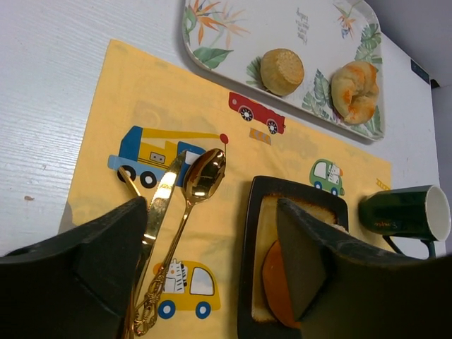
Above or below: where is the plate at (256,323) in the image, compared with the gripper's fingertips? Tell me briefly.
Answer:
In the image, the plate at (256,323) is below the gripper's fingertips.
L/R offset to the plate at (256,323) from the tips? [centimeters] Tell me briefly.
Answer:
Close to 4.7 cm right.
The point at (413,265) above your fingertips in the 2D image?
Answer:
No.
